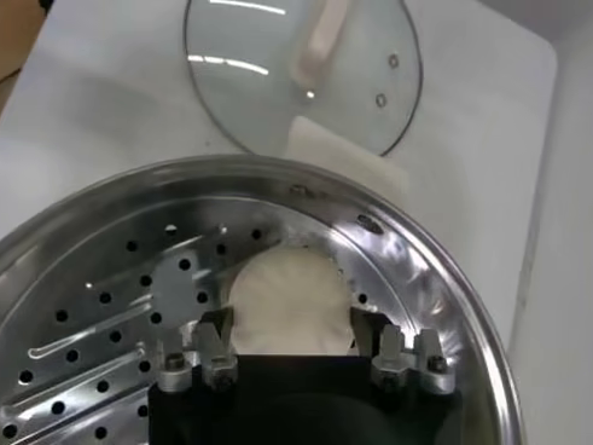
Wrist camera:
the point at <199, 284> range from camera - 254 mm.
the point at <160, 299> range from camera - 250 mm.
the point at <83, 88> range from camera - 375 mm.
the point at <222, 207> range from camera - 254 mm.
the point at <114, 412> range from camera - 238 mm.
